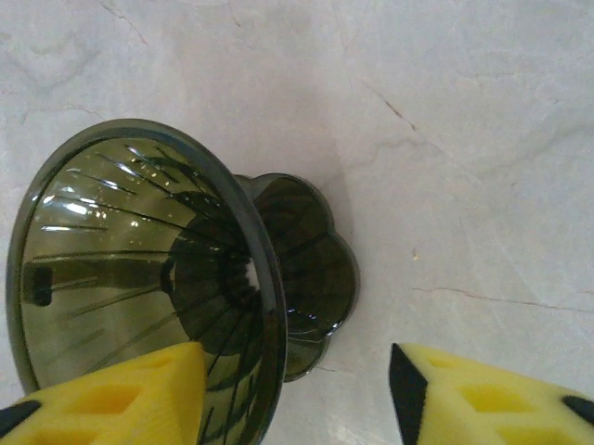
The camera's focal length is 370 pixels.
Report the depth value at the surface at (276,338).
roughly 8.2 cm
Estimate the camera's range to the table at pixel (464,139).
roughly 13.7 cm
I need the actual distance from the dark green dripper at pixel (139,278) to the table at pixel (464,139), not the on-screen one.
roughly 13.9 cm
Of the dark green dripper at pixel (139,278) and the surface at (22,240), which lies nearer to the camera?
the surface at (22,240)
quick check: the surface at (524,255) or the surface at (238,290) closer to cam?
the surface at (524,255)
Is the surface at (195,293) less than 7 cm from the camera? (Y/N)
N
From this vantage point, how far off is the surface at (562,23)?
roughly 12.3 cm
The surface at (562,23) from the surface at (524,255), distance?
roughly 8.0 cm
